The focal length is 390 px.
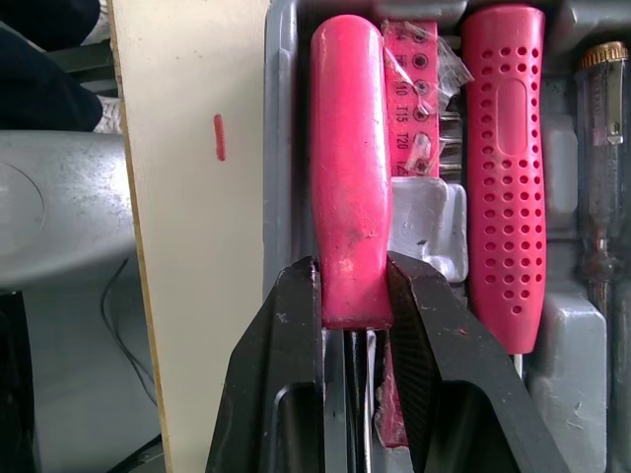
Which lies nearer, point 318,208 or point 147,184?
point 318,208

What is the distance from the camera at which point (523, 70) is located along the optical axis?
110mm

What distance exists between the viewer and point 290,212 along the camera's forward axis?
98mm

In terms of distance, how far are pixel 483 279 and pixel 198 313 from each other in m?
0.091

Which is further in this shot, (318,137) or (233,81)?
(233,81)

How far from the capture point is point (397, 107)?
0.361 feet

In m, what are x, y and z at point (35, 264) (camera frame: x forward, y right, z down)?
(0.242, -0.182, 0.017)

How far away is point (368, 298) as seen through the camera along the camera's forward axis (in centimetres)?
8.6

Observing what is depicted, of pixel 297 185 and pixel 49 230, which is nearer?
pixel 297 185

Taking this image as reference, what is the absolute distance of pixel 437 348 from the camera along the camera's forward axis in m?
0.062

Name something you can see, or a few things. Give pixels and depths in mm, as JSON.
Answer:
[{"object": "pink handle", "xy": [347, 148], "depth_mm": 90}]

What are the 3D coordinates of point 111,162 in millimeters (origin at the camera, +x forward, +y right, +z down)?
(274, -150, -55)

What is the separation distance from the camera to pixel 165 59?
126mm

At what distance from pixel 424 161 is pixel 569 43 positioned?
0.188ft

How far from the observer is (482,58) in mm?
111

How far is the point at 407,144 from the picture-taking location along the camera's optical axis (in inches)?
4.36

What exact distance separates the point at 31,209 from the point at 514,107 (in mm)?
272

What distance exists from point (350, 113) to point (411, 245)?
1.68 inches
